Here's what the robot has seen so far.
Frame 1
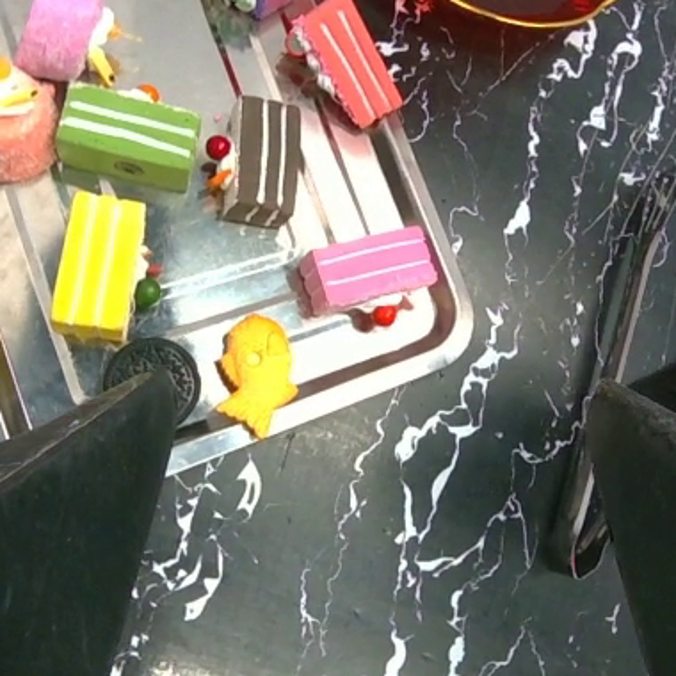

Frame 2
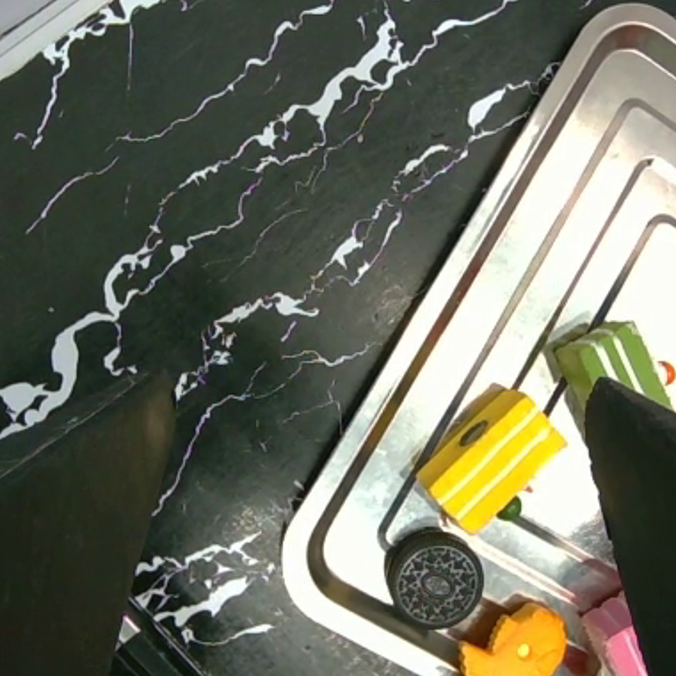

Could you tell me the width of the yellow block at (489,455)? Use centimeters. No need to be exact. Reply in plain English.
Roughly 5 cm.
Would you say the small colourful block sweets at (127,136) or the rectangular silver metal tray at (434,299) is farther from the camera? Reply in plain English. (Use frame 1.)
The rectangular silver metal tray lies farther out.
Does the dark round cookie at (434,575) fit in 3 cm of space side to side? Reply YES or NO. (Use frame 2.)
NO.
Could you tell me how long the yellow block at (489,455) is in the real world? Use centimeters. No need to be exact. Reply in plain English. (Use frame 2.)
I'd put the yellow block at (489,455) at 7 cm.
